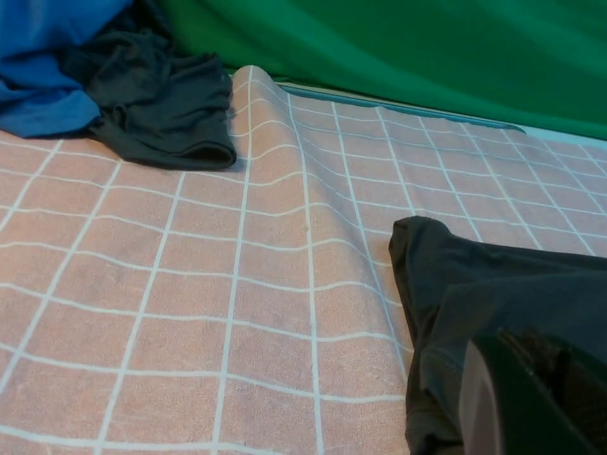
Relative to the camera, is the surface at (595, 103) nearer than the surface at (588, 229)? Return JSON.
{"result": false}
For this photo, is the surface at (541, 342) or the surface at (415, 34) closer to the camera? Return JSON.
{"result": "surface at (541, 342)"}
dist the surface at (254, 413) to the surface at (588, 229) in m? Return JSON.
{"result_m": 0.355}
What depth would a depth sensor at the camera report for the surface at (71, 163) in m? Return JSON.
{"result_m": 0.406}
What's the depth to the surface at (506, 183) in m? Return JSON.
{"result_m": 0.527}
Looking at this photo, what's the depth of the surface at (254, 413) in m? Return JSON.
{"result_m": 0.263}
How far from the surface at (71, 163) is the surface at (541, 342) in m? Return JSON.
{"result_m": 0.370}
